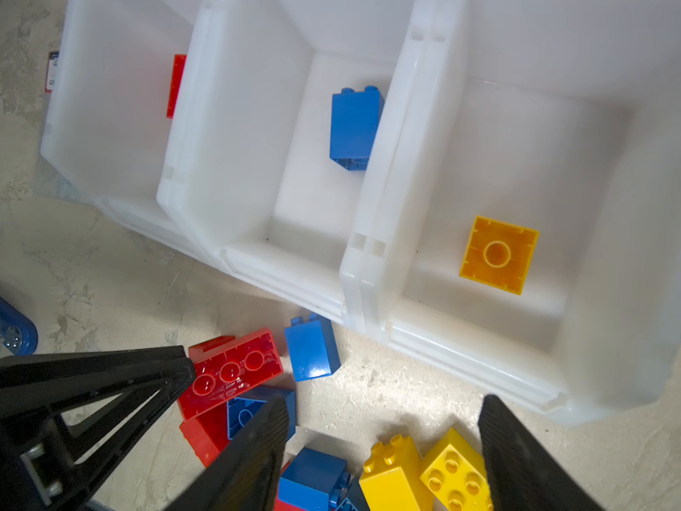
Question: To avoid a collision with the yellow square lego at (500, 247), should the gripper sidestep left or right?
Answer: Left

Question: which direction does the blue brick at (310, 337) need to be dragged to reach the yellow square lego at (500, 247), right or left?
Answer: Right

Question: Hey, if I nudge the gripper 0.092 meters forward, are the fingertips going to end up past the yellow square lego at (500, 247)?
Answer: Yes

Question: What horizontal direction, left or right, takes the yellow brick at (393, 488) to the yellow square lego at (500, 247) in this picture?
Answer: Right

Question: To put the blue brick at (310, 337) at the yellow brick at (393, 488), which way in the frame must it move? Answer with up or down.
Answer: Down

